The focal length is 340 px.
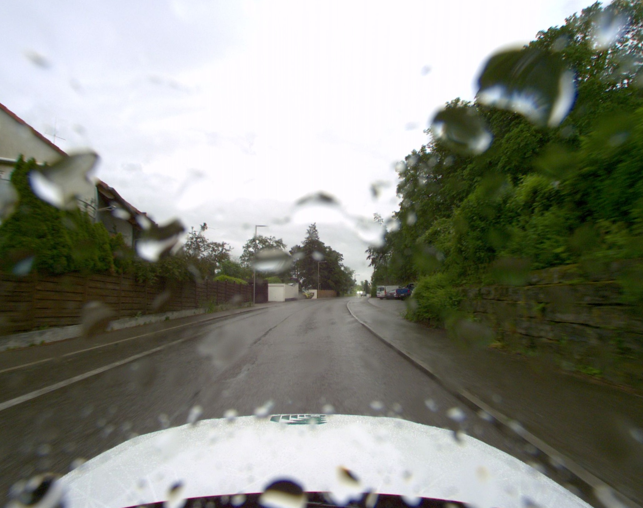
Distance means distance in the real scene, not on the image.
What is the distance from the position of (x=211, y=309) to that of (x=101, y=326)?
10.8m

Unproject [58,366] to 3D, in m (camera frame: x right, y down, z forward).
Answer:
(-5.56, 2.33, 6.50)

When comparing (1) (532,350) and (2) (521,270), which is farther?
(2) (521,270)

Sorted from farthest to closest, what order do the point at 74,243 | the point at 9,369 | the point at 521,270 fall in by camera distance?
1. the point at 74,243
2. the point at 521,270
3. the point at 9,369

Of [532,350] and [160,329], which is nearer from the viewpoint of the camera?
[532,350]

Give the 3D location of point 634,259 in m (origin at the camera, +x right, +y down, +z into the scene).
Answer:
(4.81, 0.12, 5.71)

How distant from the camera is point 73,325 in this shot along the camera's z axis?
9.37 metres

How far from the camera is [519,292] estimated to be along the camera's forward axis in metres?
8.14

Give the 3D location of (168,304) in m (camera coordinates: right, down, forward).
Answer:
(-7.52, 2.45, 15.75)

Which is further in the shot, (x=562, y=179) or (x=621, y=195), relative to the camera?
(x=562, y=179)

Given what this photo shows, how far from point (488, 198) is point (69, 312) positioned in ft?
41.6

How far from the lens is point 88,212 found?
1262 centimetres

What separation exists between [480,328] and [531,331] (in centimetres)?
196

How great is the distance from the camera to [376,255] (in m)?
72.3

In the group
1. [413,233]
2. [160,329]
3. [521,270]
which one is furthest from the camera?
[413,233]

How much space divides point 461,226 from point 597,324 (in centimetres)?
675

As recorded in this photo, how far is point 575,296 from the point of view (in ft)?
20.8

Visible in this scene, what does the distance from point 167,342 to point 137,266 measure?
480 cm

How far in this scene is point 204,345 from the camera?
9162mm

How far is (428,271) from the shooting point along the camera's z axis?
15762mm

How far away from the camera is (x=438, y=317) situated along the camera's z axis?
38.7 feet

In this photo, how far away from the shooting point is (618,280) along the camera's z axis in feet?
16.0

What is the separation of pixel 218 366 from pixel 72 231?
264 inches
